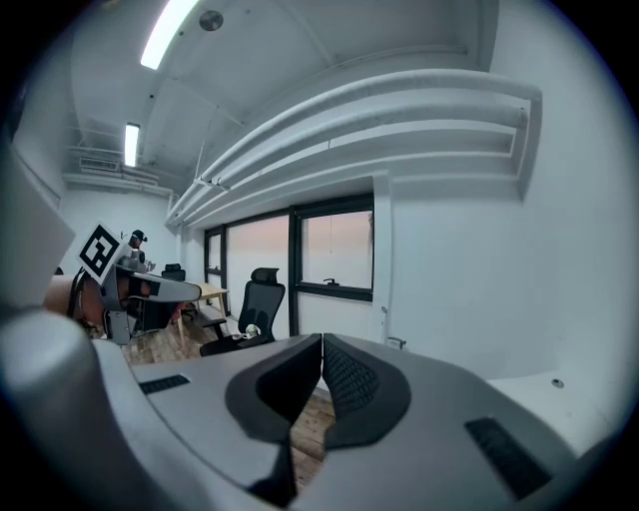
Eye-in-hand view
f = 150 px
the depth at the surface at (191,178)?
About 2.69 m.
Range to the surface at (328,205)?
About 1.41 m.
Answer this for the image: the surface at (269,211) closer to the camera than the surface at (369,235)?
No.
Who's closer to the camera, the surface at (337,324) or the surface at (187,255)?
The surface at (337,324).
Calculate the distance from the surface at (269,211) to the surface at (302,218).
About 0.52 m.
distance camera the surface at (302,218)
About 1.60 m.
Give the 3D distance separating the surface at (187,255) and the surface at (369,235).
About 4.05 m.
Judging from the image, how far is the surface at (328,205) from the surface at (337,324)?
About 1.20 m.
